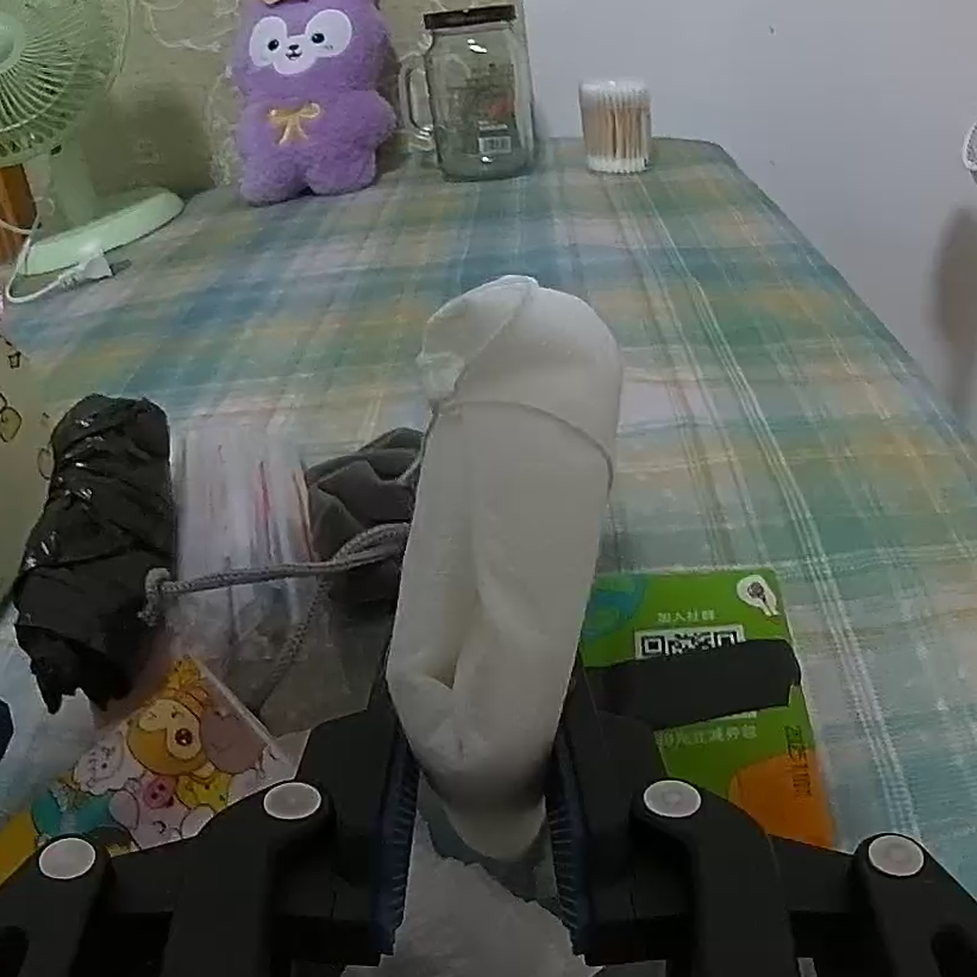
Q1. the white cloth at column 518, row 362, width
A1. About 2.6 centimetres.

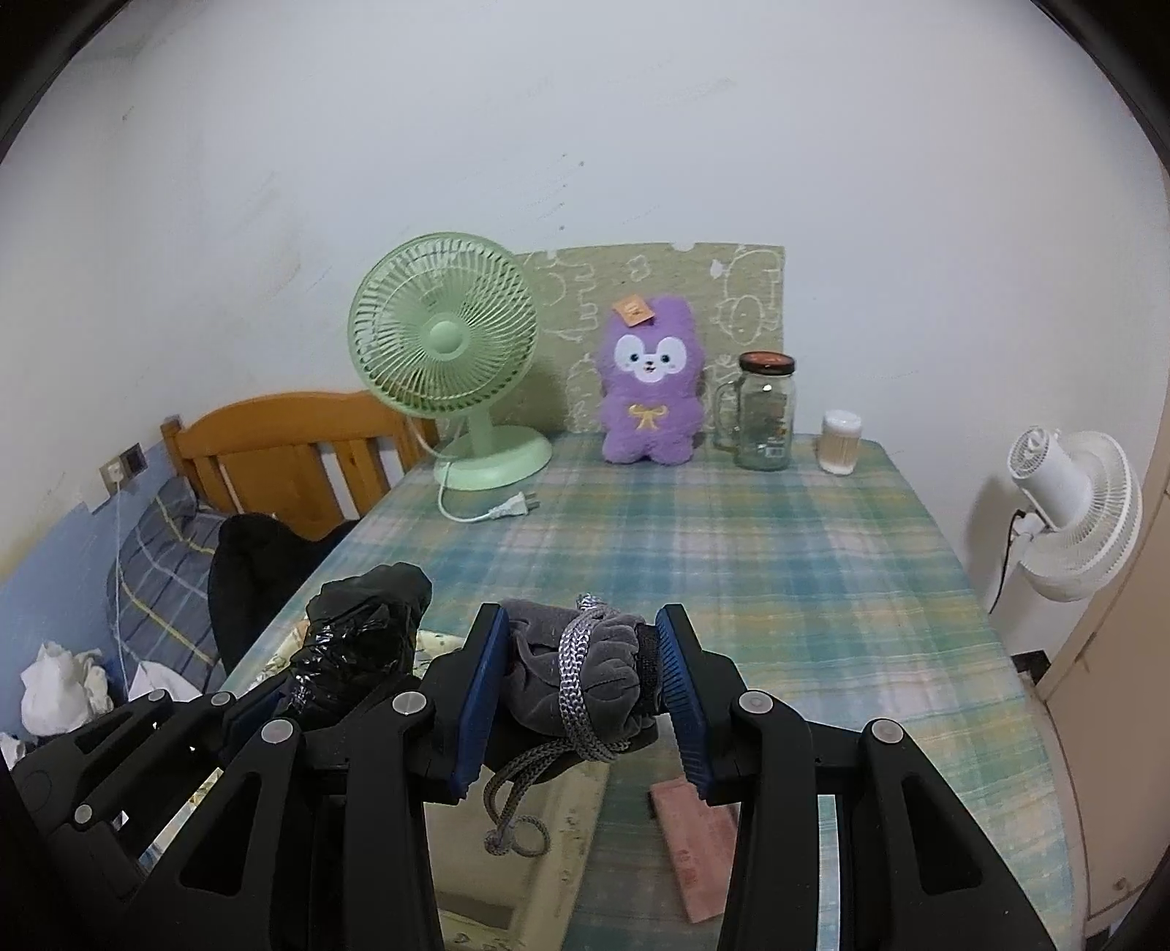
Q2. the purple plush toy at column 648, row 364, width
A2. About 12.6 centimetres.

